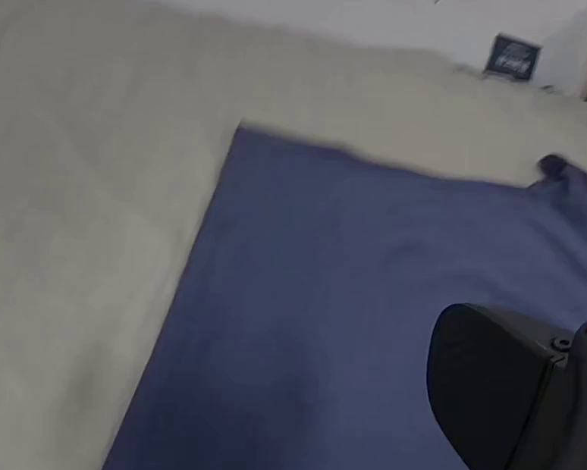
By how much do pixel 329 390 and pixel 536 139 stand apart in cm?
73.3

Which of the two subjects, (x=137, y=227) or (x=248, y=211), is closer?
(x=137, y=227)

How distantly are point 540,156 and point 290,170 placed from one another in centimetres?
52.3

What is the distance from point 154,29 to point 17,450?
2.663ft

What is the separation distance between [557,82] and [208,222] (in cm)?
133.4

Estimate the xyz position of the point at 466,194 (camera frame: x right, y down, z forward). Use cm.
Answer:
(23.8, -4.3, 57.1)

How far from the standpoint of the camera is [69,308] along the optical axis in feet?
1.001

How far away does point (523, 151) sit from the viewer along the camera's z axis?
0.741m

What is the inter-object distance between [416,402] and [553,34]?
1.283m

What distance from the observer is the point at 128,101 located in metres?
0.540

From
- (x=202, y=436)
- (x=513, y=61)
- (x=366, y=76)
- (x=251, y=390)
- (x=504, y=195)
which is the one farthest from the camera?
(x=513, y=61)

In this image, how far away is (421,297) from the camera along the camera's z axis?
1.390 ft

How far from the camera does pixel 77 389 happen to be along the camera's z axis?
0.265 m

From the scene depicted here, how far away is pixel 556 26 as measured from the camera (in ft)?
3.625

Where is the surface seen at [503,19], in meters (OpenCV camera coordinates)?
(0.662, -0.579, 1.096)

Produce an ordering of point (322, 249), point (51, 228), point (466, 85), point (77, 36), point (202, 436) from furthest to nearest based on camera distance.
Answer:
point (466, 85) > point (77, 36) > point (322, 249) > point (51, 228) > point (202, 436)

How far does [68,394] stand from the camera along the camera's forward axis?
10.21 inches

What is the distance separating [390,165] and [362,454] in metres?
0.395

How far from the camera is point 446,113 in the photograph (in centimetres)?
79.3

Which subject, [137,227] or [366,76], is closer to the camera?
[137,227]

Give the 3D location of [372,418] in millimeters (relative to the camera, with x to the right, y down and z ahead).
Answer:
(64, 143, 319)

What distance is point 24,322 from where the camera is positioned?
0.281m
